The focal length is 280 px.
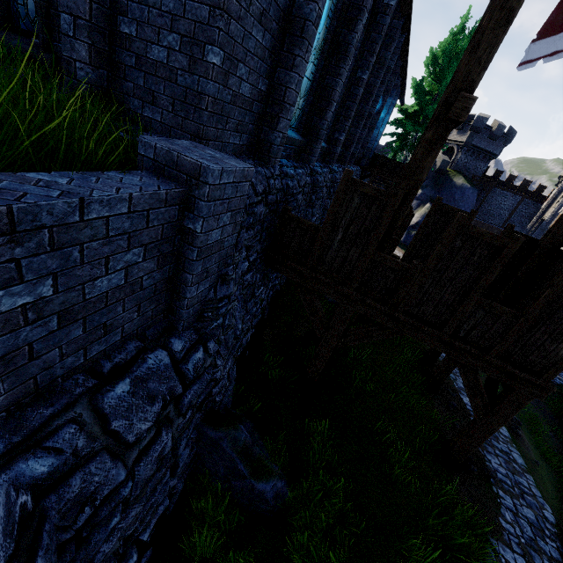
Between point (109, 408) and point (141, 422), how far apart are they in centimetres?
42

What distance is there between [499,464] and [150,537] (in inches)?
350

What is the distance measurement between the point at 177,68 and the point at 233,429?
563 cm

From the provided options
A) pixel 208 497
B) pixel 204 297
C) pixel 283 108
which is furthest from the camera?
pixel 283 108

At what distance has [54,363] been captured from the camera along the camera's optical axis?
2.48 m

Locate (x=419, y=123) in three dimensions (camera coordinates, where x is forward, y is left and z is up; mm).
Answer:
(23250, -11371, 13042)

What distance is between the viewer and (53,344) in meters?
2.37

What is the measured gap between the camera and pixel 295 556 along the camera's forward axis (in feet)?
13.6

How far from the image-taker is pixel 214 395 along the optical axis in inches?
192

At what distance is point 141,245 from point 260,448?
4.69 m

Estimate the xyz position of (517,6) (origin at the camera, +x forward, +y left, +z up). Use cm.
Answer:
(383, -322, 374)

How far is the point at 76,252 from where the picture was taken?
7.18 feet

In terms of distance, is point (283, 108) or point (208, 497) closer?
point (208, 497)

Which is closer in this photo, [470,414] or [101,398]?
[101,398]

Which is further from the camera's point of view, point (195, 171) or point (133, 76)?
point (133, 76)

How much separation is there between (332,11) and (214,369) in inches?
316

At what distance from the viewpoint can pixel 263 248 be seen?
6.46m

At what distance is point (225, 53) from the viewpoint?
151 inches

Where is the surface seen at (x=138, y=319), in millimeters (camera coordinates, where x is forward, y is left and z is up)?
(3309, 1680, -450)

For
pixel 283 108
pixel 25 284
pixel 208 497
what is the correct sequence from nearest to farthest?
pixel 25 284
pixel 208 497
pixel 283 108

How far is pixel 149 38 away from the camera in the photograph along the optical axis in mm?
3938

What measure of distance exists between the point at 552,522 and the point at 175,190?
10881mm

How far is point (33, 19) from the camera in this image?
14.9 feet
